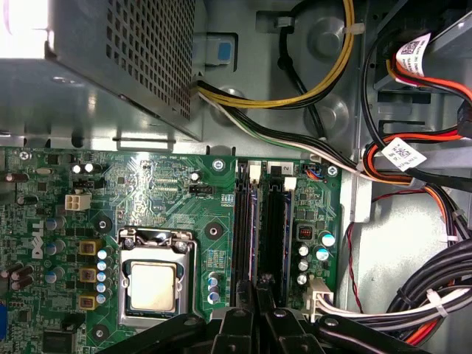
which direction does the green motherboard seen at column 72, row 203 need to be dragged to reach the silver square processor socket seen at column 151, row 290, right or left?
right

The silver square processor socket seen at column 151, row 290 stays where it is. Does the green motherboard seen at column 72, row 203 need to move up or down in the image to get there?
down

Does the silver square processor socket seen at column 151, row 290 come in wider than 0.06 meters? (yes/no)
no

